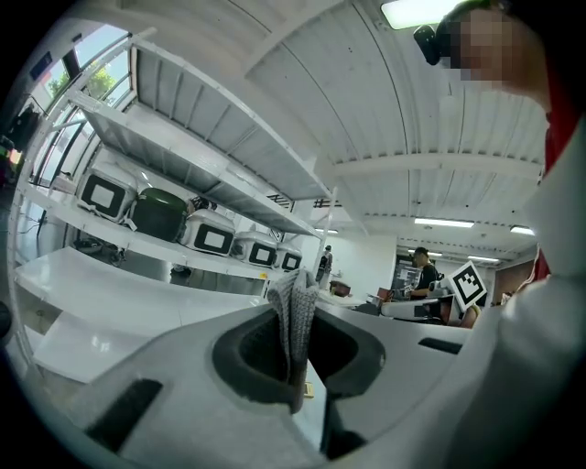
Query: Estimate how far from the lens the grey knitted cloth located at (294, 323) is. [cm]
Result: 7.7 centimetres
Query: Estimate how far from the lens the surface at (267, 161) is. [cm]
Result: 111.0 centimetres
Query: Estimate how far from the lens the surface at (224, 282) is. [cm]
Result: 279.1 centimetres
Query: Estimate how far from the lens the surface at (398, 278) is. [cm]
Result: 498.3 centimetres
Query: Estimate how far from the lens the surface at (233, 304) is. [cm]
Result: 108.2 centimetres
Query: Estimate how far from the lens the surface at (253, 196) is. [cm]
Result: 73.6 centimetres
